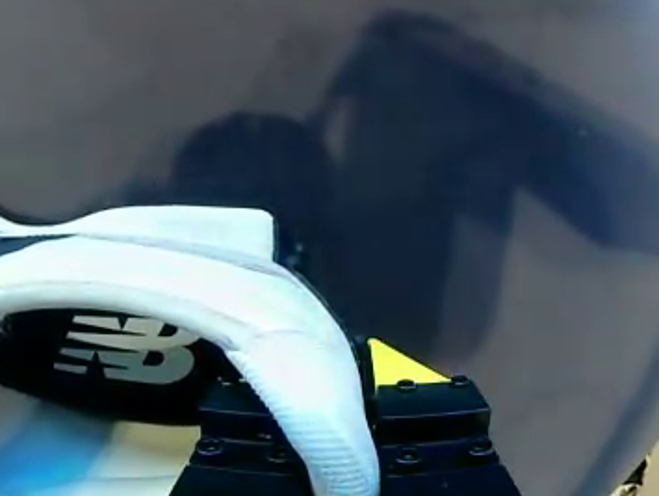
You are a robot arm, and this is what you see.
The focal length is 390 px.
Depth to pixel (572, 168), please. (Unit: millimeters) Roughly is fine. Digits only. 215
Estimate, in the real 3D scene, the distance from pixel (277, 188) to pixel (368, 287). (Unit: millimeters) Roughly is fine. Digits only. 62
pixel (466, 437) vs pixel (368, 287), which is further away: pixel (368, 287)
